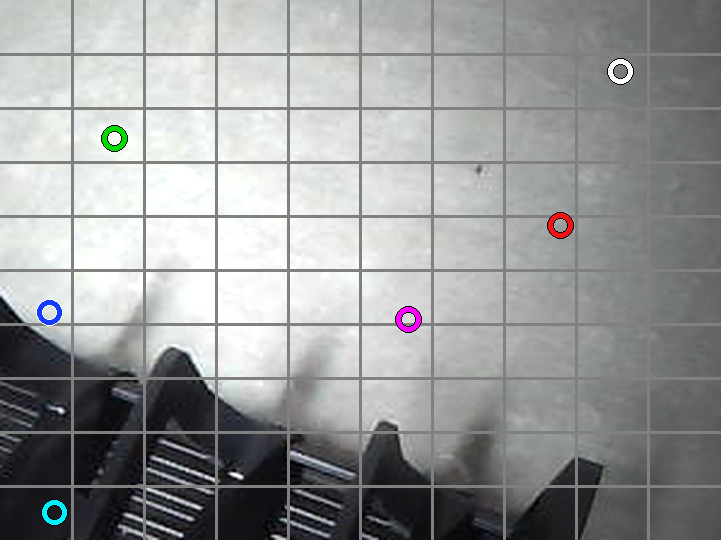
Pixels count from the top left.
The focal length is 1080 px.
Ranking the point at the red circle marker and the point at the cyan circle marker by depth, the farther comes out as the point at the red circle marker.
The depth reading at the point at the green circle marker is 0.404 m.
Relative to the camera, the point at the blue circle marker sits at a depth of 0.372 m.
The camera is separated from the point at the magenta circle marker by 0.364 m.
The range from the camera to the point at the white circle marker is 0.406 m.
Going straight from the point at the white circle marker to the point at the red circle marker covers 0.069 m.
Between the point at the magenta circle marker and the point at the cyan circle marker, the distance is 0.129 m.
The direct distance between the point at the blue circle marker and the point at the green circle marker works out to 0.072 m.
